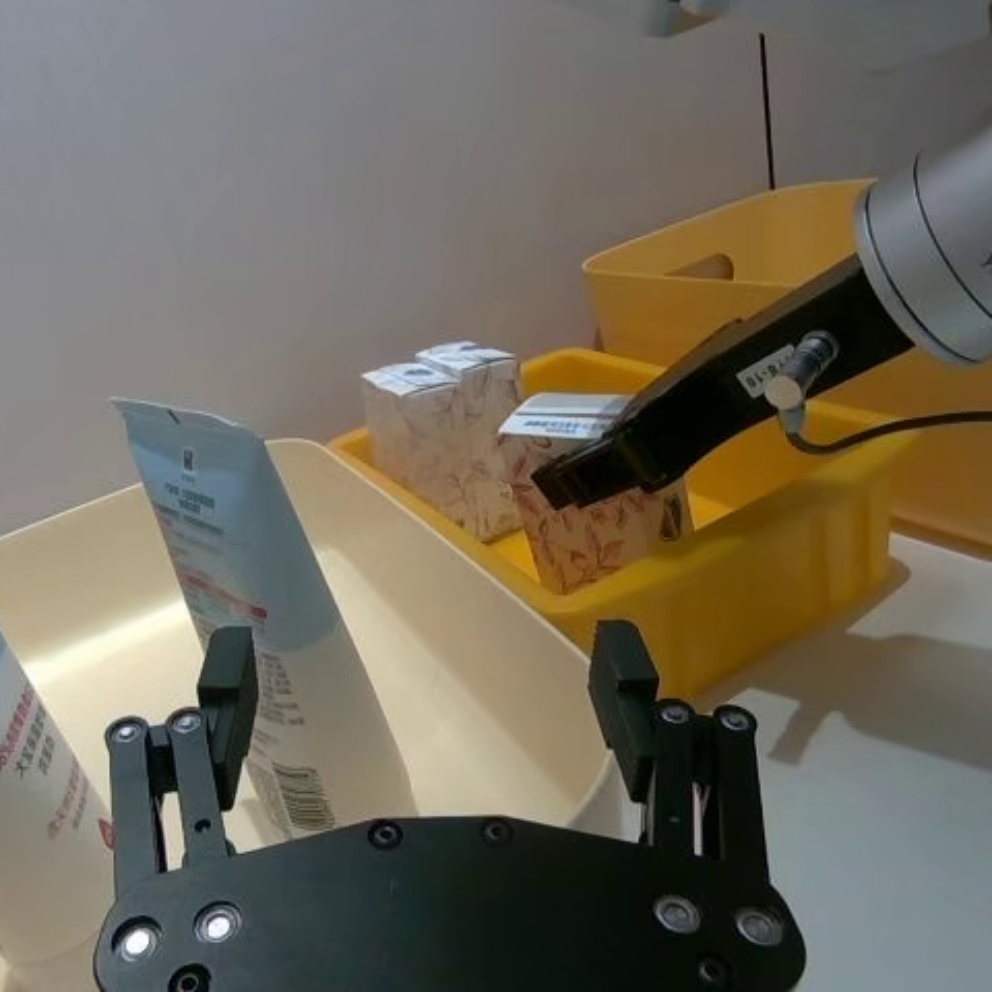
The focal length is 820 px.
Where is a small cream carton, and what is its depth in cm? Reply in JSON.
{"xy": [484, 370], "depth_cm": 41.9}
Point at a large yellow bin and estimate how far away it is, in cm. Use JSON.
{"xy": [980, 484], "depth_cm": 33.3}
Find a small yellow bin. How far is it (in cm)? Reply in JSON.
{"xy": [792, 538], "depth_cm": 30.2}
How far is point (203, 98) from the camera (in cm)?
41.7
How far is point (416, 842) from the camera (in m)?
0.12
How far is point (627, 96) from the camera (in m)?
0.51
